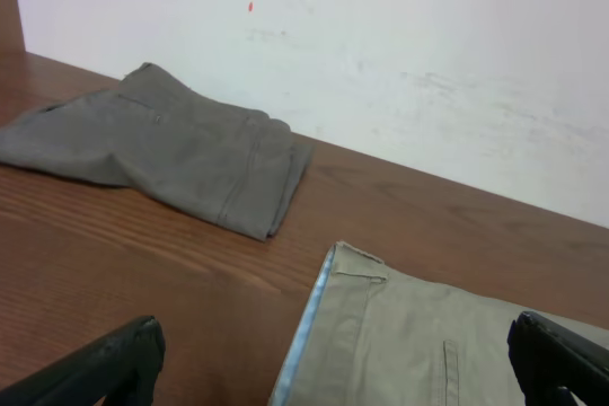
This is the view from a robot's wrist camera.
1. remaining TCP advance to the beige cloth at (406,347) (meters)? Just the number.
0.138
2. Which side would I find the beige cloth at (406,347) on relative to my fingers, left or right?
right
